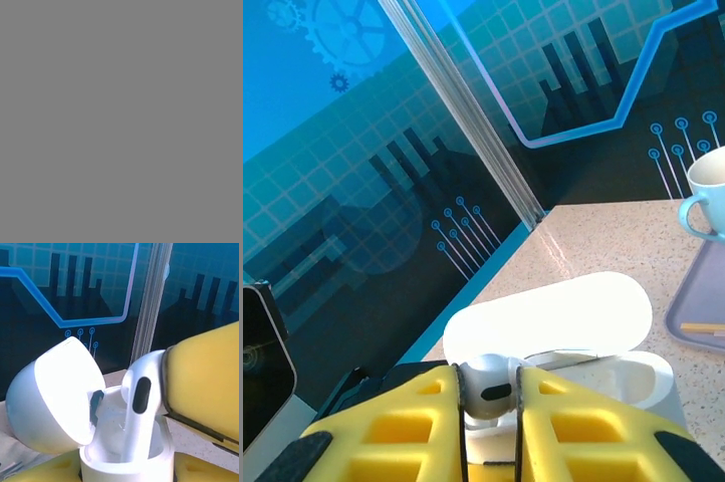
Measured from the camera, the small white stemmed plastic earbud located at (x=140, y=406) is 64 mm away.
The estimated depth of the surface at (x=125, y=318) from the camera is 810 mm.
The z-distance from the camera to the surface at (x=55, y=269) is 601 mm.
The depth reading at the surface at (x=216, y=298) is 722 mm.
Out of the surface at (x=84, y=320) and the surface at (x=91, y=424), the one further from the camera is the surface at (x=84, y=320).
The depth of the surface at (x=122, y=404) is 70 mm.
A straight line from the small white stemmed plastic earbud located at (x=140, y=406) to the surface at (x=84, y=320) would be 656 mm long.
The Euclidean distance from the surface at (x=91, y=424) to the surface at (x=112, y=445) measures 7 mm.
